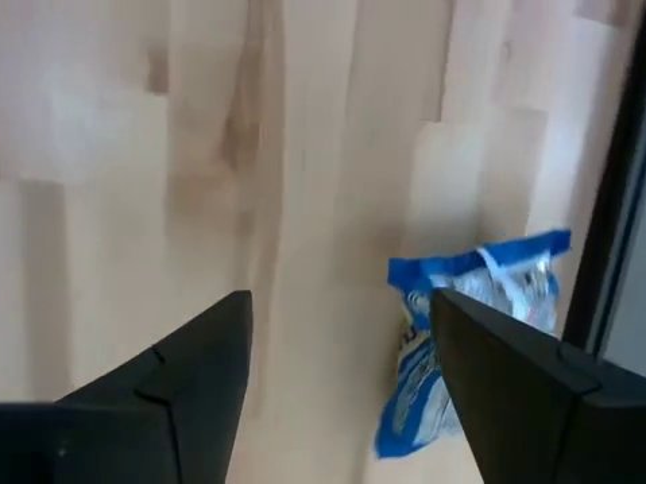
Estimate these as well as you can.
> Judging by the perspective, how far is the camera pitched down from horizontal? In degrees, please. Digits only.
67
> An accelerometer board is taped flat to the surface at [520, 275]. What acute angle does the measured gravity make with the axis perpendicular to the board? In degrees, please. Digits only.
34
